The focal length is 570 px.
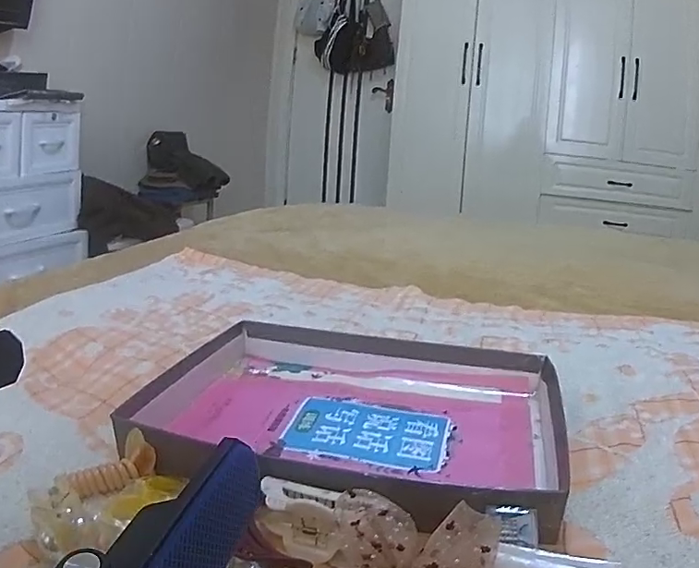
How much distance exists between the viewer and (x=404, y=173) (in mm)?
2907

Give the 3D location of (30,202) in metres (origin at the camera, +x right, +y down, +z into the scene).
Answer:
(-1.005, -0.243, 1.548)

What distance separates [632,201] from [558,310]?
7.000 feet

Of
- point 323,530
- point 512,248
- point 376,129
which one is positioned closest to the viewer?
point 323,530

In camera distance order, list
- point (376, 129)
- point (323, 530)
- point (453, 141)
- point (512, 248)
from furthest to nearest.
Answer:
point (376, 129) > point (453, 141) > point (512, 248) > point (323, 530)

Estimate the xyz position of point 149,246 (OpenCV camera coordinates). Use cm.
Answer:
(-43.4, -7.9, 116.4)

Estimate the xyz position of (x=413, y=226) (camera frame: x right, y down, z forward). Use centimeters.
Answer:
(16.9, -15.3, 151.1)

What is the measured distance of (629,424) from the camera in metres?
0.417

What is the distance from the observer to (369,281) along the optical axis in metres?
0.879

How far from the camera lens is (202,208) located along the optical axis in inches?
107.31

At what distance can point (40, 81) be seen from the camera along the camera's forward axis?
1610 mm

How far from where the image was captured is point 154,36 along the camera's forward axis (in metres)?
2.426

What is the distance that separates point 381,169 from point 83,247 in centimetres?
207.3

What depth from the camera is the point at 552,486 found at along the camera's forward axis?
33.4cm

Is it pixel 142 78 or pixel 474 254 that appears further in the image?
pixel 142 78

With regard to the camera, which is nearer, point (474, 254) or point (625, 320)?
point (625, 320)

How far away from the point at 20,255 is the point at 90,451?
4.607 feet

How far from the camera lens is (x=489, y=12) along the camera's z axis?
2593mm

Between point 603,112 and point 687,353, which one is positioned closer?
point 687,353

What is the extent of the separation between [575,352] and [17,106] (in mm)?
1638

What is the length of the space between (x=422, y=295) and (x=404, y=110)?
2.247 metres

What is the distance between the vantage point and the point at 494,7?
257.9 centimetres

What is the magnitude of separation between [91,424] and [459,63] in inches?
106.13
